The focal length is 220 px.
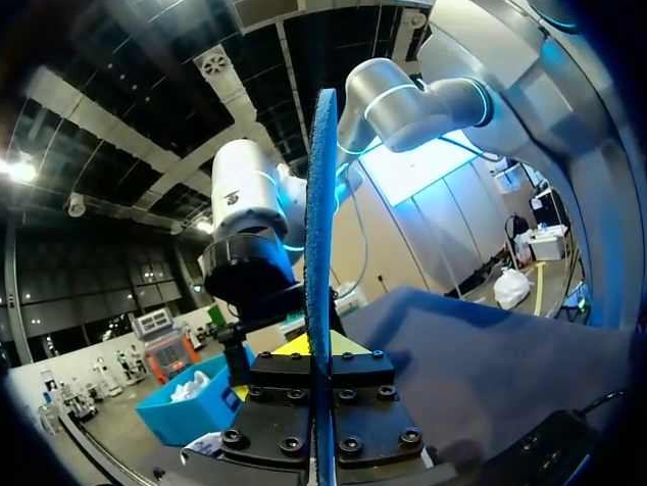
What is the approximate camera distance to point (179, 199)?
6107mm

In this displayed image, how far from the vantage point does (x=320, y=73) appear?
445.0 centimetres

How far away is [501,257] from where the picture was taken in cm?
193.9

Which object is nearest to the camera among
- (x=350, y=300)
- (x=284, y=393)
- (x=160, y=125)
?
(x=284, y=393)

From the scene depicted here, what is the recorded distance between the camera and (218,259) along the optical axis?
15.1cm

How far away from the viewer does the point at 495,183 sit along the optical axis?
2.074 metres

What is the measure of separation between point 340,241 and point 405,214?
716 mm

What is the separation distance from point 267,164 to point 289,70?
5.714m

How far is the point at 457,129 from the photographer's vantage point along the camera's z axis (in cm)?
33.9

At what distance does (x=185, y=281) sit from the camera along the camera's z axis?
23.611 ft

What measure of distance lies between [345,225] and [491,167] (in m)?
2.174

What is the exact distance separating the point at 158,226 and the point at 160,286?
2.270 meters

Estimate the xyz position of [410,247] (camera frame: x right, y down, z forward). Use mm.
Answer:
(876, 43, 2047)

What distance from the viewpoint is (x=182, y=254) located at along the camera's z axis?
7.520m

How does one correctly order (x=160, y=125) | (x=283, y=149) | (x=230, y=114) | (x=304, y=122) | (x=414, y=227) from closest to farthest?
(x=414, y=227) → (x=160, y=125) → (x=230, y=114) → (x=304, y=122) → (x=283, y=149)

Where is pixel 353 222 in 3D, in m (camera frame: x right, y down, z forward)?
(0.297, -0.207, 2.114)

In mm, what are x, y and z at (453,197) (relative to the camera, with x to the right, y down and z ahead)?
(1482, -527, 2107)

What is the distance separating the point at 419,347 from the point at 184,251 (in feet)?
30.834

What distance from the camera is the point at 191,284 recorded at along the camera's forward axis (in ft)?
23.995

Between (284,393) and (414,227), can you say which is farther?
(414,227)

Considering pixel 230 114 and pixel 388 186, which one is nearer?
pixel 388 186

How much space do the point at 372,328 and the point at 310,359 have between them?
66.0 centimetres

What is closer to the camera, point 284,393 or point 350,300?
point 284,393
